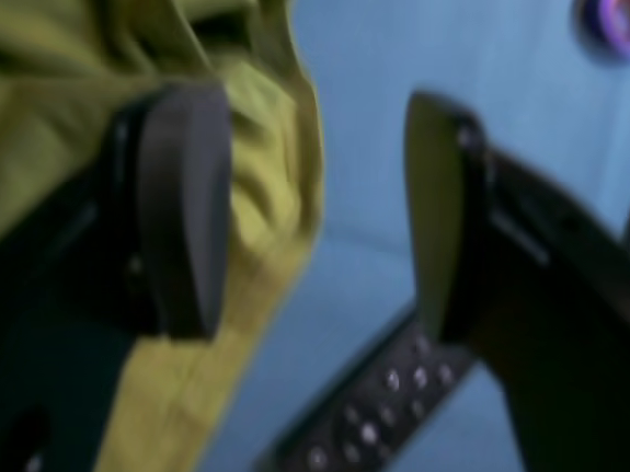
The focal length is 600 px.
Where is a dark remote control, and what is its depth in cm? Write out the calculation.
Location: (342, 444)
Opposite edges: (335, 384), (402, 447)
Apparent span = √((402 - 335)² + (447 - 384)²) = 92 px
Real span ≈ 3.9 cm
Depth = focal length · real span / apparent span = 600 · 3.9 / 92 = 25.4 cm
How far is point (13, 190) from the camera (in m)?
0.24
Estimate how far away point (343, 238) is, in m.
0.28
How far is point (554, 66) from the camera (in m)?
0.33
